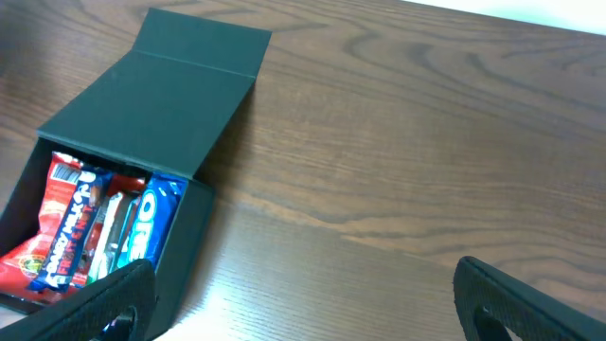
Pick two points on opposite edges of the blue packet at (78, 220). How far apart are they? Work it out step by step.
Real size ≈ 13.4 cm
Opposite edges: (48, 287), (102, 169)
Size in the image = sqrt((102 - 48)^2 + (287 - 169)^2) = 130 px
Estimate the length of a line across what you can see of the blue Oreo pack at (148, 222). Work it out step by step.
Real size ≈ 3.6 cm
Opposite edges: (135, 217), (167, 229)
Size in the image = sqrt((167 - 135)^2 + (229 - 217)^2) = 34 px
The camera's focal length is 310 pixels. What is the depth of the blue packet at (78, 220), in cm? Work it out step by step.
Depth = focal length * real size / size in the image = 310 * 13.4 / 130 = 32.0 cm
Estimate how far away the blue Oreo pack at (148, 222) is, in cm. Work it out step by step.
Depth = focal length * real size / size in the image = 310 * 3.6 / 34 = 32.8 cm
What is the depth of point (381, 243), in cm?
37.4
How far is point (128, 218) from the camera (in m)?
0.34
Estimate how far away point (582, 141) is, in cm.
38.2
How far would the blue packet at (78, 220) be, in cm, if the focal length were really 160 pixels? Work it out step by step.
Depth = focal length * real size / size in the image = 160 * 13.4 / 130 = 16.5 cm
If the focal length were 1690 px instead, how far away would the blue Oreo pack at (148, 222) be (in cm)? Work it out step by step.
Depth = focal length * real size / size in the image = 1690 * 3.6 / 34 = 178.9 cm
